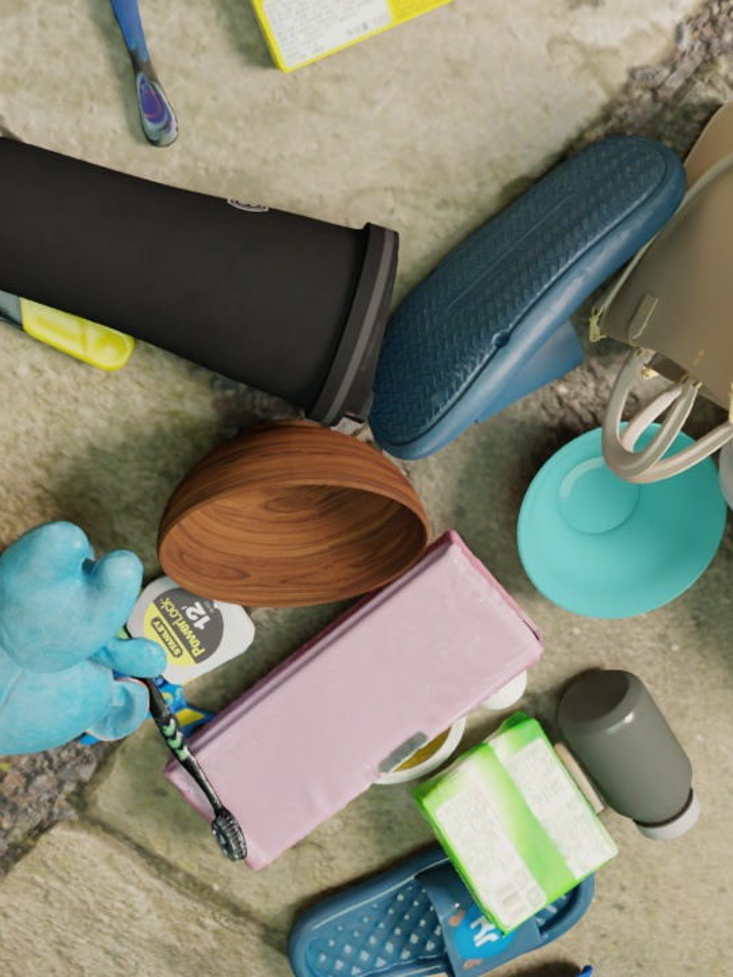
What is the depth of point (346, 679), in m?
0.727
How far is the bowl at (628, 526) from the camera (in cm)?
73.0
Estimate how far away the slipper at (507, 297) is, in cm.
66.1
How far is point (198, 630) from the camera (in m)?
0.733
